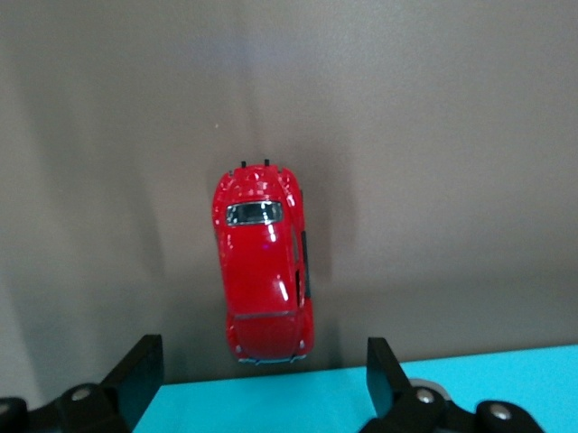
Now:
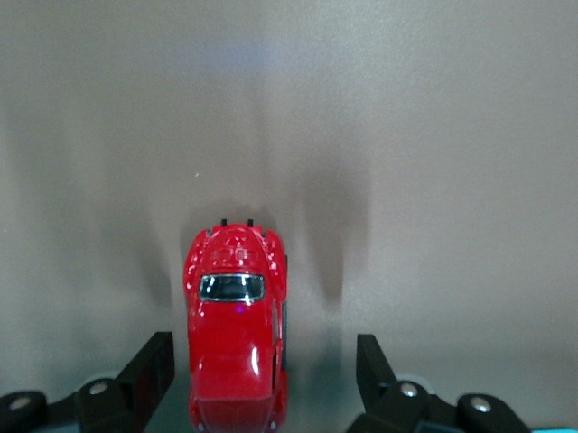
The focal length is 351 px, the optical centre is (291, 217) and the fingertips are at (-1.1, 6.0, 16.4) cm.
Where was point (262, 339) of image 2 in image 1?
[284, 256]
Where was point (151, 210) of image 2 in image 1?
[179, 160]
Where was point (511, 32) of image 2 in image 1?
out of view
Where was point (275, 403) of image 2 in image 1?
[303, 325]
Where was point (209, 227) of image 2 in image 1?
[230, 170]
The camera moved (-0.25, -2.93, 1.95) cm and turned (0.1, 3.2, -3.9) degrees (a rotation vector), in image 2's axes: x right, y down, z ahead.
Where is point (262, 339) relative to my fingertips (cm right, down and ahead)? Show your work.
In image 1: (284, 256)
Lens distortion: small
With the camera's turn undone = (284, 256) rotated by (-0.1, -3.2, 3.9) degrees = (262, 255)
Parallax in y = 255 − 339 = -84 px
Pixels from centre = 255 − 217 = 38 px
Depth = (focal length × move down − pixels from centre × move ahead) ÷ parallax = (351 × (-2.93) − 38 × 1.95) ÷ (-84) = (-1028.43 − 74.1) ÷ (-84) = -1102.53 ÷ (-84) = 13.1 cm
Right of the camera = (x − centre x) × depth ÷ focal length = (262 − 291) × 13.1 ÷ 351 = -1.1 cm
Down from the camera = (y − centre y) × depth ÷ focal length = (339 − 217) × 13.1 ÷ 351 = 4.6 cm
From the fingertips = (right, down, depth) − fingertips = (-1.1, 4.6, 13.1) − (-1.1, 6.0, 16.4) = (0.0, -1.4, -3.3) cm
If I closed now, would that point be between the fingertips? maybe
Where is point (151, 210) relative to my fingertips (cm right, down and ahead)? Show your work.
In image 1: (179, 160)
Lens distortion: small
With the camera's turn undone = (179, 160) rotated by (-0.1, -3.2, 3.9) degrees = (161, 151)
Parallax in y = 151 − 210 = -59 px
Pixels from centre = 151 − 217 = -66 px
Depth = (focal length × move down − pixels from centre × move ahead) ÷ parallax = (351 × (-2.93) − (-66) × 1.95) ÷ (-59) = (-1028.43 − (-128.7)) ÷ (-59) = -899.73 ÷ (-59) = 15.2 cm
Right of the camera = (x − centre x) × depth ÷ focal length = (151 − 291) × 15.2 ÷ 351 = -6.1 cm
Down from the camera = (y − centre y) × depth ÷ focal length = (210 − 217) × 15.2 ÷ 351 = -0.3 cm
From the fingertips = (right, down, depth) − fingertips = (-6.1, -0.3, 15.2) − (-1.1, 6.0, 16.4) = (-5.0, -6.3, -1.2) cm
If I closed now, would that point be between the fingertips? no
